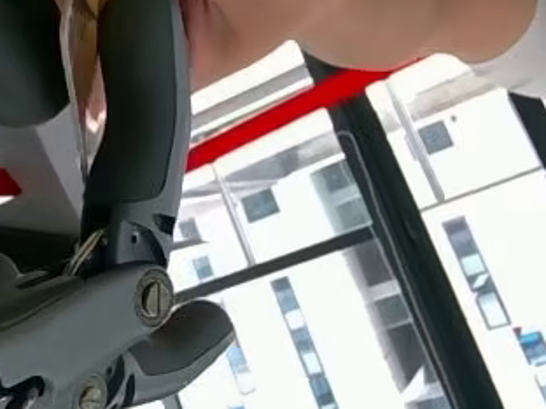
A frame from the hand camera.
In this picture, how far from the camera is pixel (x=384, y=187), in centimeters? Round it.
Approx. 349 centimeters
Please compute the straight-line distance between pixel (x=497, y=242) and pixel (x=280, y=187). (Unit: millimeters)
Approx. 973 millimeters
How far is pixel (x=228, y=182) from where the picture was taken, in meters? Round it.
Approx. 3.91 meters
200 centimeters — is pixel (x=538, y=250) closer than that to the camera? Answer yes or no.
No
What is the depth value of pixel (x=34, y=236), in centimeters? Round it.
Approx. 117 centimeters
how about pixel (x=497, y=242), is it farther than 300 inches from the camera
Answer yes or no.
No
